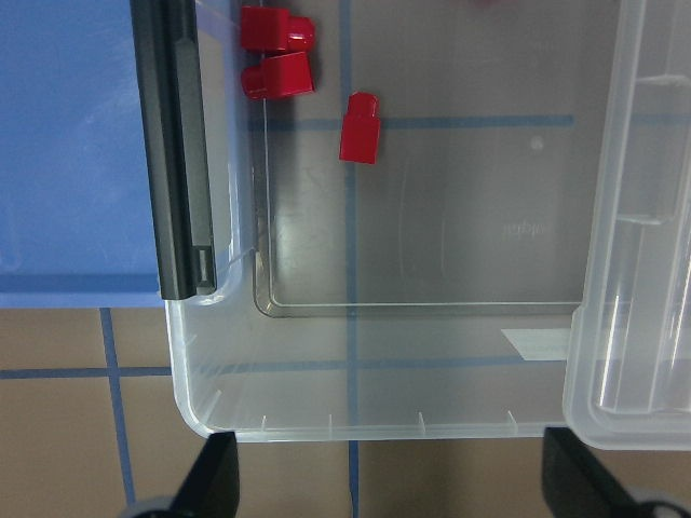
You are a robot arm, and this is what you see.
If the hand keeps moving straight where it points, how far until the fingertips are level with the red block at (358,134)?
10.7 in
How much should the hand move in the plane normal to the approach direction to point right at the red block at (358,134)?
left: 0.2 in; up: 5.2 in
